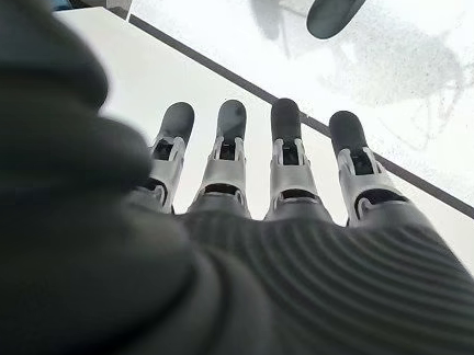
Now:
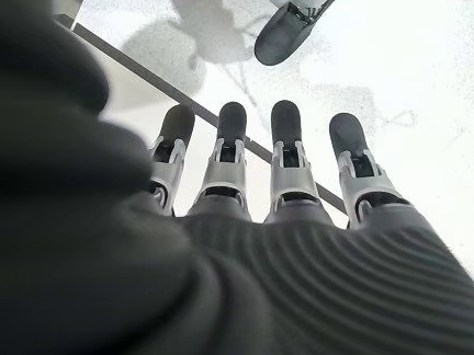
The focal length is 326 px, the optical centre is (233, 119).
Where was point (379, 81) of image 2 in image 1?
[446, 44]
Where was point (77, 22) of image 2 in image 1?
[131, 14]
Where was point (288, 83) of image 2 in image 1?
[344, 55]
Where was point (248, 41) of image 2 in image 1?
[301, 14]
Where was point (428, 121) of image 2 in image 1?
out of view
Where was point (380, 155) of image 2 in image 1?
[449, 123]
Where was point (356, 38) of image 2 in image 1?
[418, 0]
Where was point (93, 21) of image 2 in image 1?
[146, 11]
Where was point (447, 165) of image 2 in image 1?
out of view
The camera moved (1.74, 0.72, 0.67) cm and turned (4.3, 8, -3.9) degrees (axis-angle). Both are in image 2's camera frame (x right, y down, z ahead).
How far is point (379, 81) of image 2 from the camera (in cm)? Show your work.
Match in image 1: (446, 44)
Lens distortion: small
Corrected for the turn = (446, 44) rotated by (-4.3, -8, 3.9) degrees = (387, 86)
Disparity in x = 387 - 379 = 8 px, too small to triangulate
Estimated depth ≈ 52.4 cm
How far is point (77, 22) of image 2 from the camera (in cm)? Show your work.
Match in image 1: (131, 14)
Lens distortion: small
Corrected for the turn = (131, 14) rotated by (-4.3, -8, 3.9) degrees = (88, 27)
Disparity in x = 88 - 77 = 11 px
Pixels from centre = 88 - 233 = -145 px
Depth = (focal length × move right - pixels from centre × move ahead) / disparity = (326 × 1.74 - (-145) × 0.67) / 11 = (567.24 - (-97.15)) / 11 = 664.39 / 11 = 60.4 cm
